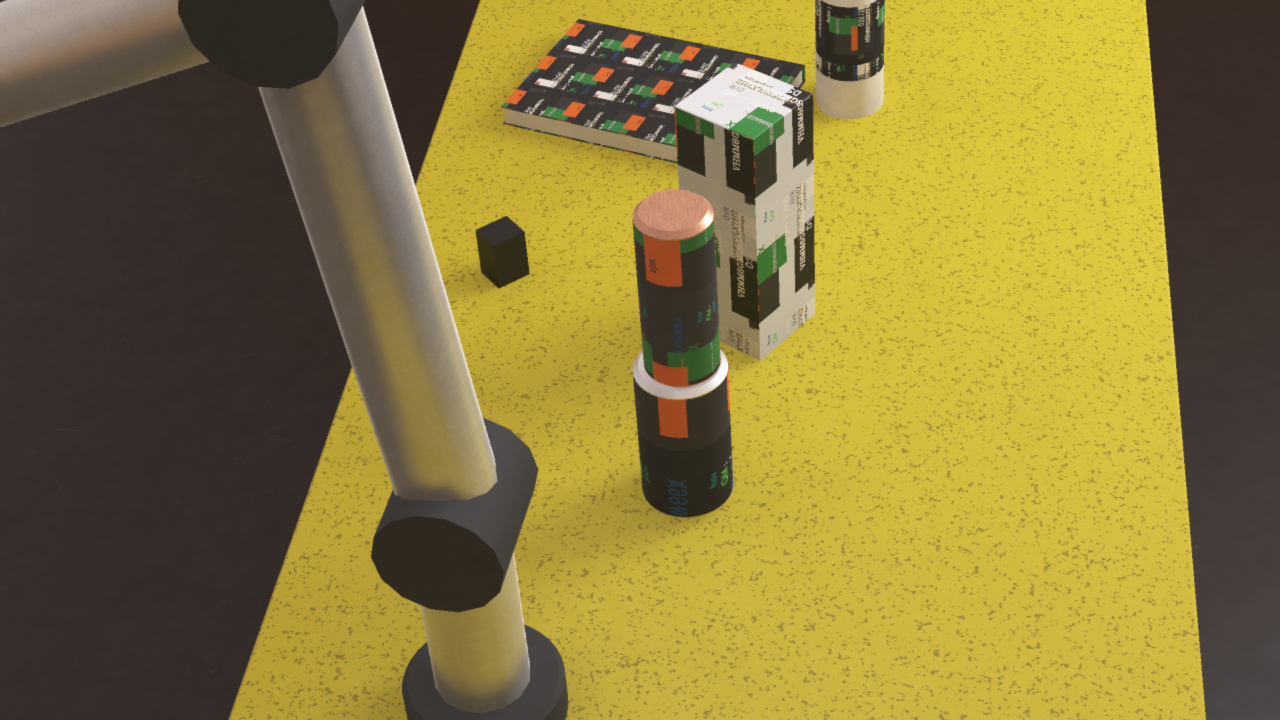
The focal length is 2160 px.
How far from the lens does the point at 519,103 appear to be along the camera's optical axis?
1925mm

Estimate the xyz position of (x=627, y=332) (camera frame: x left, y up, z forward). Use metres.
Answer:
(0.010, 0.022, 1.705)

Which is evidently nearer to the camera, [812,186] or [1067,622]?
[1067,622]

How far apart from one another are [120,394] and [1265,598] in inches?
59.07

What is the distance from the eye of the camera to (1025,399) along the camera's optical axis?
1.618 meters

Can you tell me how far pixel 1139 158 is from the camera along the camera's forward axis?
183.8cm

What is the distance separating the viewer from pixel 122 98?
3.460 meters

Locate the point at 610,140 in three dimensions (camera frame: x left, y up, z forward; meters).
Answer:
(0.026, 0.193, 1.893)

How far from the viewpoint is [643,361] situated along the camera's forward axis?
4.850ft

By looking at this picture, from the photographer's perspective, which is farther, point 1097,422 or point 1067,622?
point 1097,422

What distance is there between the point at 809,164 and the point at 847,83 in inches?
11.70

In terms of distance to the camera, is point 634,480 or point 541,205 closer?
point 634,480

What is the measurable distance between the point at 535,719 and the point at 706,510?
236 millimetres

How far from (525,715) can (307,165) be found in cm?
43.1

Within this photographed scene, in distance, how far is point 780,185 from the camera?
1587mm

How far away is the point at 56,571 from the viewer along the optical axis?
266.2cm

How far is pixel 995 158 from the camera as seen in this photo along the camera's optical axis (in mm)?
1851
